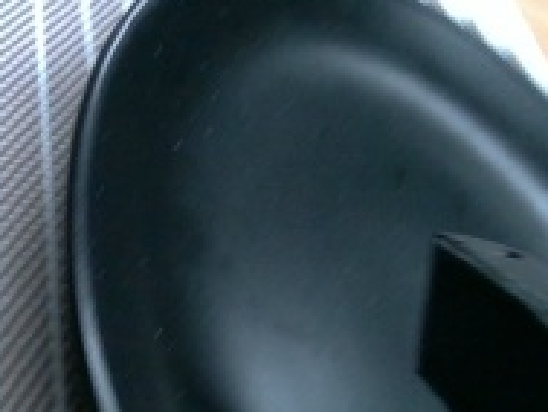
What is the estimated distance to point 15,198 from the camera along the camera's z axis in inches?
4.65

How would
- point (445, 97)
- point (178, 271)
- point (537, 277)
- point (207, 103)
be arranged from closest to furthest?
point (537, 277), point (178, 271), point (207, 103), point (445, 97)

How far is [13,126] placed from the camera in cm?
12.7

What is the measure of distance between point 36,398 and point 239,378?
0.04 metres

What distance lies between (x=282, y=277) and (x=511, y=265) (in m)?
0.06

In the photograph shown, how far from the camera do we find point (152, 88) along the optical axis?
0.13 meters

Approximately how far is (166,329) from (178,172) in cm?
3.5

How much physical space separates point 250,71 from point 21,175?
6.4 cm

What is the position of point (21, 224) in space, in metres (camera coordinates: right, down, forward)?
(-0.049, 0.004, 0.116)

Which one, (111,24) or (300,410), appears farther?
(111,24)

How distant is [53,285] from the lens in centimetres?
11.4

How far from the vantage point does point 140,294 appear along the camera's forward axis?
4.17 inches

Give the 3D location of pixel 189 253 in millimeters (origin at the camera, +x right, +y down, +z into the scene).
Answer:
(-17, 9, 123)

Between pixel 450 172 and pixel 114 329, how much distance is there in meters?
0.14

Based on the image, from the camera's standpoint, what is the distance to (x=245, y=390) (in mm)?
117

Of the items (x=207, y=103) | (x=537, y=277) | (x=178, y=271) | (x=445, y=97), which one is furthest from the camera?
(x=445, y=97)

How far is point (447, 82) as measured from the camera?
0.701 ft

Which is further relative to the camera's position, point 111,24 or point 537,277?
point 111,24

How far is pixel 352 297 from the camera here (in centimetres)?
15.0

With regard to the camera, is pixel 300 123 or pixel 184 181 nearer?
pixel 184 181

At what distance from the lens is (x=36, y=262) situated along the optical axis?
11.4 cm

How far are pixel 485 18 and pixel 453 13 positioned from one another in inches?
1.08

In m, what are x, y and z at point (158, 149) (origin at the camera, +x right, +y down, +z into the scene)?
(-0.023, -0.011, 0.125)
